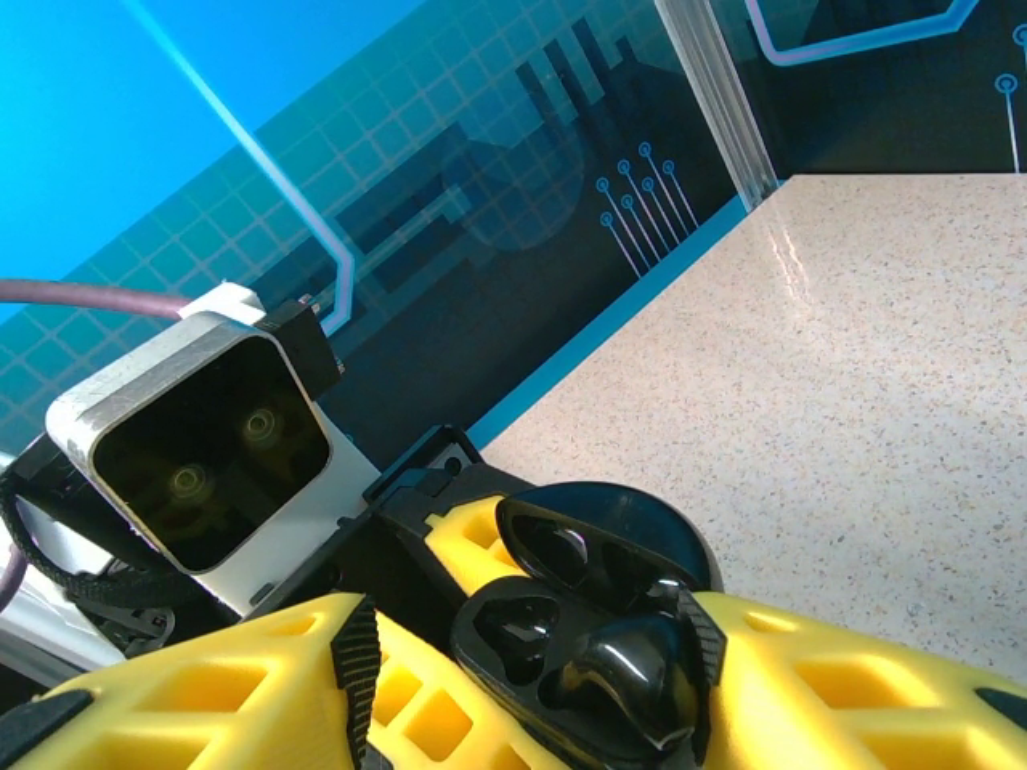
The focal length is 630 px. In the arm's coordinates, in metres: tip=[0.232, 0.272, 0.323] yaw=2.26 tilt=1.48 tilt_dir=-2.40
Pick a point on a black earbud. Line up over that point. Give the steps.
Black earbud: at (629, 658)
Spot straight below the gripper: (571, 673)
Error right in the image ~ 0.013 m
Error up in the image ~ -0.007 m, after correcting for the viewing angle (in raw pixels, the point is above the landing spot)
Image right, in the arm's axes = (cos(yaw), sin(yaw)) = (cos(2.26), sin(2.26)) = (-0.636, 0.772)
Image up, in the arm's axes = (-sin(yaw), cos(yaw)) = (-0.772, -0.636)
Move = error right * image right + error up * image up = 0.013 * (-0.636, 0.772) + (-0.007) * (-0.772, -0.636) = (-0.003, 0.014) m
Target = tip + move = (0.232, 0.272) + (-0.003, 0.014) = (0.229, 0.286) m
Length of the move = sqrt((-0.003)**2 + 0.014**2) = 0.014 m
Lined up already (within 0.02 m)? 0.014 < 0.02, so yes
